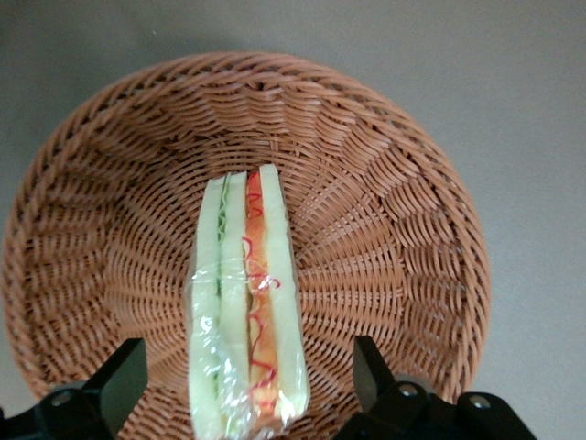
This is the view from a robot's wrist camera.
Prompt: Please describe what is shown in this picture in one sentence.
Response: A sandwich in clear plastic wrapping rests in a round, brown wicker basket on a plain grey surface, with two black gripper fingers visible at the bottom of the picture.

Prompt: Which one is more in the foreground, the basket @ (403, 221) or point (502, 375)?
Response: basket @ (403, 221)

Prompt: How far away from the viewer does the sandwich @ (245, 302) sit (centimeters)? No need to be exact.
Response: 18

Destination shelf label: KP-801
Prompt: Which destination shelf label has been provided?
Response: The destination shelf label is KP-801.

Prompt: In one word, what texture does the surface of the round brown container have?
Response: Woven

